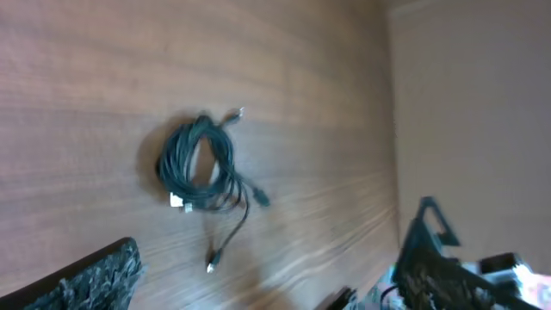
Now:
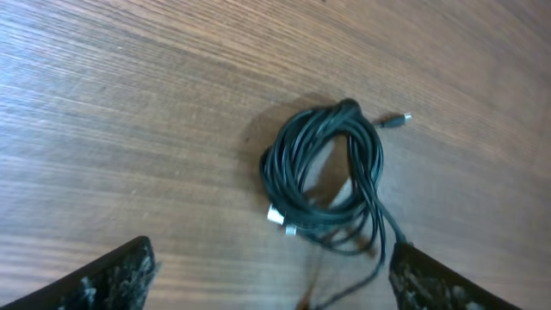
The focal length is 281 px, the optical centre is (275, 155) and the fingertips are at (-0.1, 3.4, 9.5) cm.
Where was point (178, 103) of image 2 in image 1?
[83, 149]
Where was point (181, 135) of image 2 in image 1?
[91, 170]
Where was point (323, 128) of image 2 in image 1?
[191, 138]
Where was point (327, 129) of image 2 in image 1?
[194, 137]
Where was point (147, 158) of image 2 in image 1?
[70, 193]
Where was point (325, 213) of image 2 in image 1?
[207, 190]
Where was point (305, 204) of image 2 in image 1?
[193, 188]
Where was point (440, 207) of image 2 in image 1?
[274, 161]
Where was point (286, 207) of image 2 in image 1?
[181, 195]
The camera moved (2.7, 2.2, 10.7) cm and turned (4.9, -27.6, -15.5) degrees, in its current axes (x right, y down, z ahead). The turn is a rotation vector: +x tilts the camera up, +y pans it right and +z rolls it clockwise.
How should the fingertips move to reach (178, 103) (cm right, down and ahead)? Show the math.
Match in image 1: (83, 149)
Lens distortion: small
Without the rotation = (83, 149) rotated by (-4.9, 27.6, 15.5) degrees = (245, 146)
Disparity in x = 245 - 178 = 67 px
Pixels from centre = 245 - 275 = -30 px
Depth = (focal length * move right - pixels from centre * move ahead) / disparity = (281 * 2.7 - (-30) * 10.7) / 67 = (758.7 - (-321)) / 67 = 1079.7 / 67 = 16.1 cm
Right of the camera = (x - centre x) * depth / focal length = (178 - 275) * 16.1 / 281 = -5.6 cm
Down from the camera = (y - centre y) * depth / focal length = (103 - 155) * 16.1 / 281 = -3.0 cm
Offset = (right, down, depth) - fingertips = (-5.6, -3.0, 16.1) - (-0.1, 3.4, 9.5) = (-5.5, -6.4, 6.6) cm
If I closed now, would that point be between the fingertips? no
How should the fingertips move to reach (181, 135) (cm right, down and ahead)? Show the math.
Match in image 1: (91, 170)
Lens distortion: small
Without the rotation = (91, 170) rotated by (-4.9, 27.6, 15.5) degrees = (245, 165)
Disparity in x = 245 - 181 = 64 px
Pixels from centre = 245 - 275 = -30 px
Depth = (focal length * move right - pixels from centre * move ahead) / disparity = (281 * 2.7 - (-30) * 10.7) / 64 = (758.7 - (-321)) / 64 = 1079.7 / 64 = 16.9 cm
Right of the camera = (x - centre x) * depth / focal length = (181 - 275) * 16.9 / 281 = -5.7 cm
Down from the camera = (y - centre y) * depth / focal length = (135 - 155) * 16.9 / 281 = -1.2 cm
Offset = (right, down, depth) - fingertips = (-5.7, -1.2, 16.9) - (-0.1, 3.4, 9.5) = (-5.6, -4.6, 7.4) cm
If I closed now, would that point be between the fingertips? no
